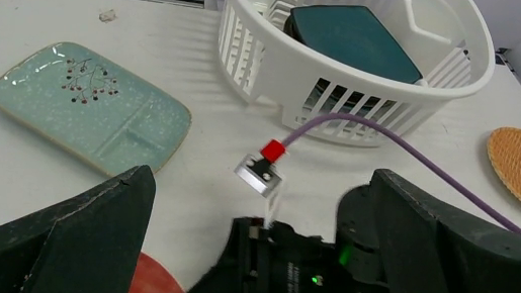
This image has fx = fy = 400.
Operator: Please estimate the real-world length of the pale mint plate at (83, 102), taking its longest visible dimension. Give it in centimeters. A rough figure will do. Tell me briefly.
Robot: around 21 centimeters
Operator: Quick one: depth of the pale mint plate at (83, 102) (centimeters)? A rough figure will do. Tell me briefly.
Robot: The pale mint plate at (83, 102) sits about 48 centimeters away.
